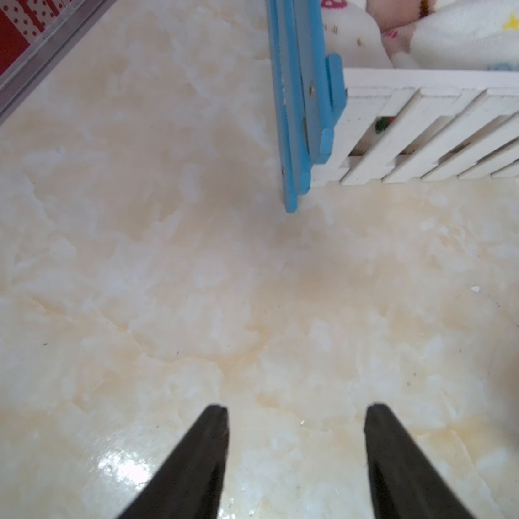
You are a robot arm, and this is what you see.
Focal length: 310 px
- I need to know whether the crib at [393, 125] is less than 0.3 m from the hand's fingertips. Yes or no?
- yes
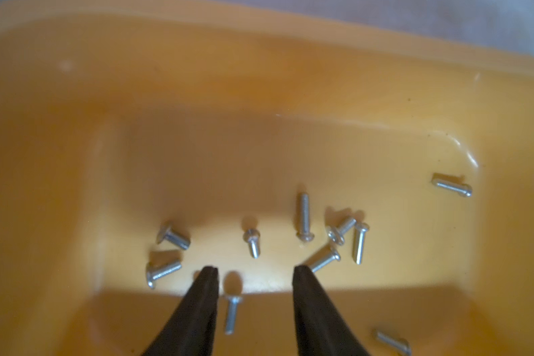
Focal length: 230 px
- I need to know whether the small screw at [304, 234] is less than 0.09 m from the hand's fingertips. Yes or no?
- yes
